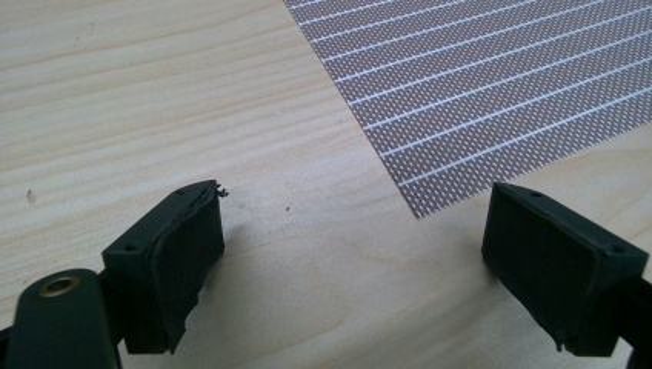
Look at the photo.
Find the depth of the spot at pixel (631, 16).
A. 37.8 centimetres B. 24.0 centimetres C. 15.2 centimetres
C
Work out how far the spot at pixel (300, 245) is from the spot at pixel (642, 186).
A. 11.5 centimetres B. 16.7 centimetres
A
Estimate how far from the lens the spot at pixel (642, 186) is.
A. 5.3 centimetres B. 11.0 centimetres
B
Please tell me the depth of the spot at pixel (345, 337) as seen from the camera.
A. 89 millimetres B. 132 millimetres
A
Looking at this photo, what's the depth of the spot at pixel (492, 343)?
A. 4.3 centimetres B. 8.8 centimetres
B
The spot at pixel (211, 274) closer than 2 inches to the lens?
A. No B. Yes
A
